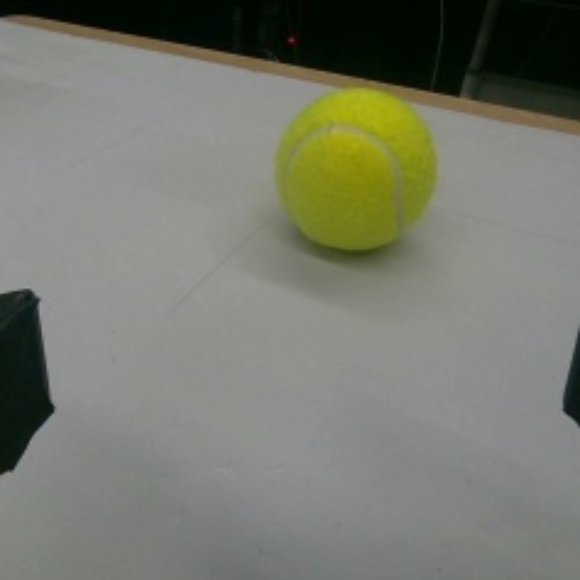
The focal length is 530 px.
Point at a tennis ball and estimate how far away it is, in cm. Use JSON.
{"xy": [358, 165], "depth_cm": 19.6}
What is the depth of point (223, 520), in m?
0.139
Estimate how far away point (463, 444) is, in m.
0.161
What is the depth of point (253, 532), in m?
0.137
